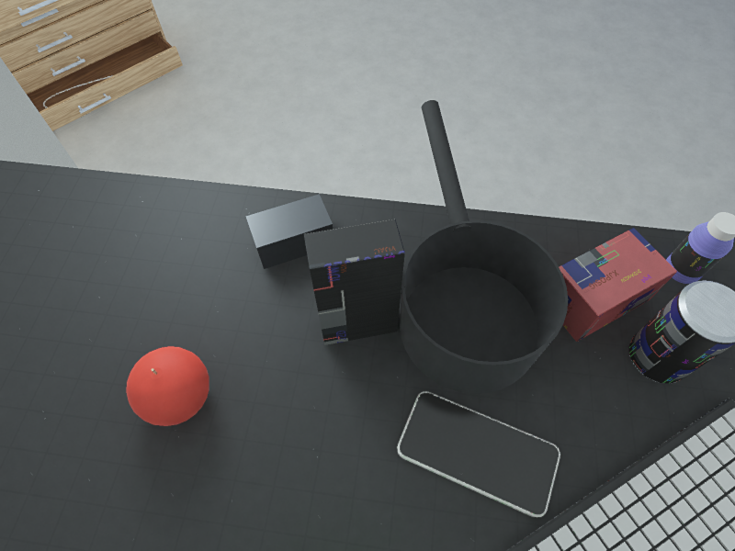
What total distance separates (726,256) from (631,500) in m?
0.355

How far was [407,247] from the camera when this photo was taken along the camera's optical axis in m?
0.680

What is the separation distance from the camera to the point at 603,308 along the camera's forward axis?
0.555 meters

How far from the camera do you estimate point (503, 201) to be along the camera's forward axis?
1713 millimetres

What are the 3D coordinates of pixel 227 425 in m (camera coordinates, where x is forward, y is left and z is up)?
(0.564, 0.151, -0.162)

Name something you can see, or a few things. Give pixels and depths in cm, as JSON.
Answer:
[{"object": "box", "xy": [356, 279], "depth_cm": 49.5}, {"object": "block", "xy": [288, 230], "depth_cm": 63.5}, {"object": "pot", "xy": [476, 292], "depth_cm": 64.0}]

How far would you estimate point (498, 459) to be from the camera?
0.536 meters

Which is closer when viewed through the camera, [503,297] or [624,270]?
[624,270]

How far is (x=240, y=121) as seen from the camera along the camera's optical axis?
190.9 cm

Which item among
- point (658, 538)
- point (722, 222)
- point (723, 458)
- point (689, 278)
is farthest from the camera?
point (689, 278)

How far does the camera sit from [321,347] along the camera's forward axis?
0.609 metres

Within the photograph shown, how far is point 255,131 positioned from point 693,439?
1.679m

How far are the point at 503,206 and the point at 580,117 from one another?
0.525 metres

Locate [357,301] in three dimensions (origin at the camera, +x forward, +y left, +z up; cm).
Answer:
(53.3, 1.0, -2.7)

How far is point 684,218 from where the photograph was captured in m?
1.674

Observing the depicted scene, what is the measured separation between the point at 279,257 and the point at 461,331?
241 millimetres

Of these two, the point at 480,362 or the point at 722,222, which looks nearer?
the point at 480,362

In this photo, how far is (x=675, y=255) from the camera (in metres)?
0.638
